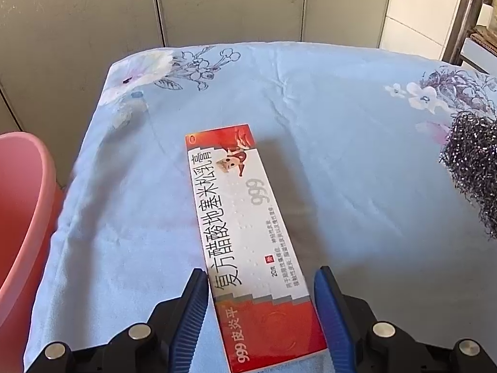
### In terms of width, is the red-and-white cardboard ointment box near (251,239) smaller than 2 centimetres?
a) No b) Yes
a

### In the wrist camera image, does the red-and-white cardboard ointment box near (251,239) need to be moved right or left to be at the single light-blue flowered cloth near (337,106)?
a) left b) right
b

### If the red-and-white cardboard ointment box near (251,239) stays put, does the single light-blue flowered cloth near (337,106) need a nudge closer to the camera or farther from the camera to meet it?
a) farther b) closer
b

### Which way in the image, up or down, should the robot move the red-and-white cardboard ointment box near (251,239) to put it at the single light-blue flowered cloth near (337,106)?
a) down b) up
b

